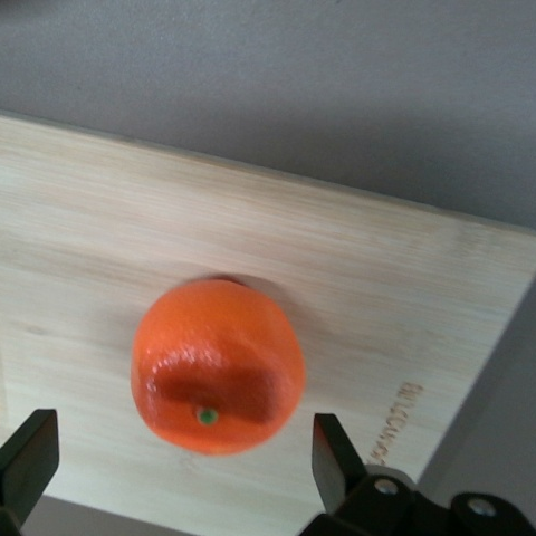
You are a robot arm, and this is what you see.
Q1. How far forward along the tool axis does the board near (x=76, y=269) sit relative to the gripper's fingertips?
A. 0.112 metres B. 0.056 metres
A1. B.

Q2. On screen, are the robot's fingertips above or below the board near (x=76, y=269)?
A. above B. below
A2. B.

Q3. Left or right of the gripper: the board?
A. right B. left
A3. B.

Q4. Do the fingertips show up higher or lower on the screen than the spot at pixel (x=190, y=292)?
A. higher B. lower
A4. B.

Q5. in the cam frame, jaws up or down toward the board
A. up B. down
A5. A.

